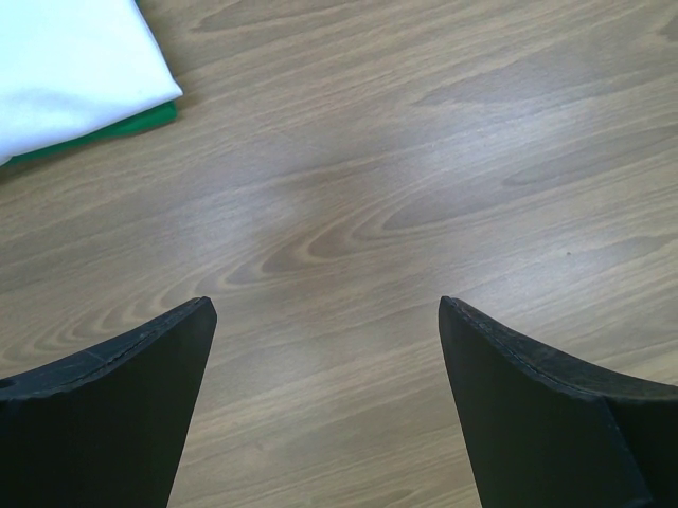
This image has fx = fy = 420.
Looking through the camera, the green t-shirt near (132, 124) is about twenty-six centimetres away.
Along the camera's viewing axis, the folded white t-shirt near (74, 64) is twenty-three centimetres out.
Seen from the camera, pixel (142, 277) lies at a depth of twenty-nine centimetres.
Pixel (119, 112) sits twenty-four centimetres from the camera.
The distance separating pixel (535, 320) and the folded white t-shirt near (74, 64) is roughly thirty-five centimetres.
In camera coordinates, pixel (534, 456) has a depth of eight centimetres.
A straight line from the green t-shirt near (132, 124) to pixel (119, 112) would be two centimetres long.
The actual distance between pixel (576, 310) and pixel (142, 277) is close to thirty-three centimetres.
